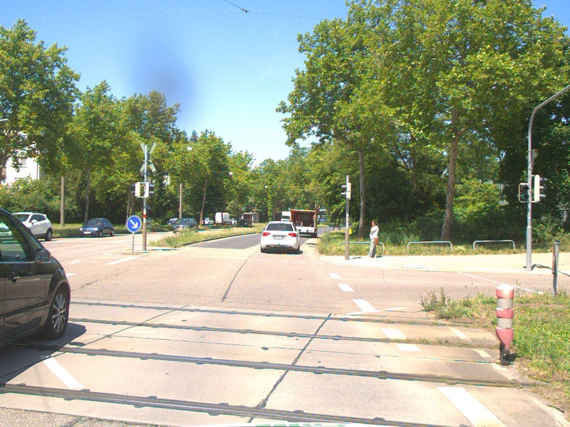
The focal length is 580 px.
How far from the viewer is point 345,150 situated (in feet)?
142

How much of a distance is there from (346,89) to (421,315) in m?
27.2

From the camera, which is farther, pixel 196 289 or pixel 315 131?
pixel 315 131

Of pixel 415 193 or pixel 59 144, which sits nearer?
pixel 59 144

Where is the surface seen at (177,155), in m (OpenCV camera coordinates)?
(-12.40, -6.35, 65.99)

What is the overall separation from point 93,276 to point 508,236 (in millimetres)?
24190

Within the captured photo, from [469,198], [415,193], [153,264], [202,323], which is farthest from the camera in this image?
[415,193]

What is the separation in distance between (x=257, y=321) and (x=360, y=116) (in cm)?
1980

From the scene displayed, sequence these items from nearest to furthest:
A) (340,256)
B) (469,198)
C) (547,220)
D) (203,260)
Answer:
(203,260)
(340,256)
(547,220)
(469,198)

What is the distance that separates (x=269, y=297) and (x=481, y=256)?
14912mm

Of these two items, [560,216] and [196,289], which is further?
[560,216]

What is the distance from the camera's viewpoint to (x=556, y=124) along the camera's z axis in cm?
3057

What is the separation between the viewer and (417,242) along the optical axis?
29683mm

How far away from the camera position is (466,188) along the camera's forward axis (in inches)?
1571

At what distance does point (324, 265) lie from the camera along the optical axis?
20.2 metres

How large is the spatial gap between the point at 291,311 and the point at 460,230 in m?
26.0

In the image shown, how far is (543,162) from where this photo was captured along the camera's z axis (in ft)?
120

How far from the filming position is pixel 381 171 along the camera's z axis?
138 ft

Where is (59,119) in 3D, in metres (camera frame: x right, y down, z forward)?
(-16.80, -6.67, 42.41)

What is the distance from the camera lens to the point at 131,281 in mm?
13243

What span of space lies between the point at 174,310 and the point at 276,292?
303 cm

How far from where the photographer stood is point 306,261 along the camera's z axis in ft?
71.0

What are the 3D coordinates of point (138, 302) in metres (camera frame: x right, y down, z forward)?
(-2.62, 1.52, 10.25)
